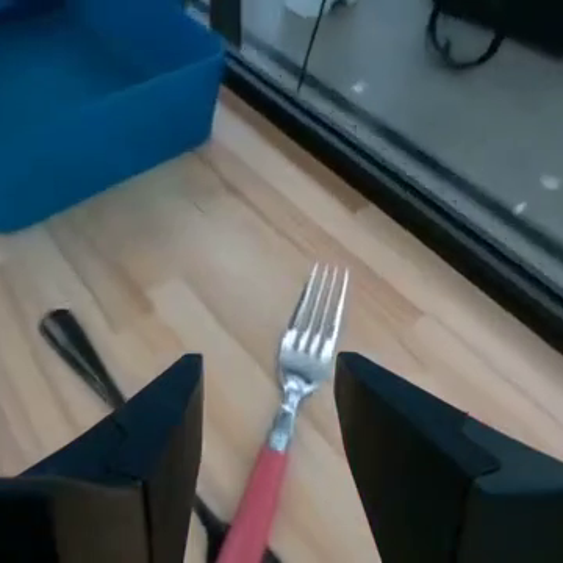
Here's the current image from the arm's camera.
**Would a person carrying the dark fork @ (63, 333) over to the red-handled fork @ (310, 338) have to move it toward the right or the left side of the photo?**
Right

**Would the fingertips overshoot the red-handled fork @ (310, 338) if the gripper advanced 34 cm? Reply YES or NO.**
YES

